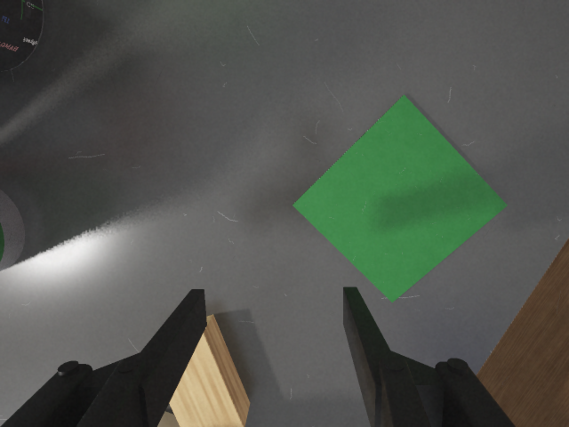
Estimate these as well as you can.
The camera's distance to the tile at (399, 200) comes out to 7.6 in.
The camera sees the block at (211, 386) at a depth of 8.0 in.
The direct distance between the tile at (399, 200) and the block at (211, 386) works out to 6.0 in.
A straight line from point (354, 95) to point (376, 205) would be 2.4 in long.
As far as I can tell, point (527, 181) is 7.4 in from the camera.
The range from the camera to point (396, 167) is 7.4 in.
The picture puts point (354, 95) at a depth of 7.3 in.
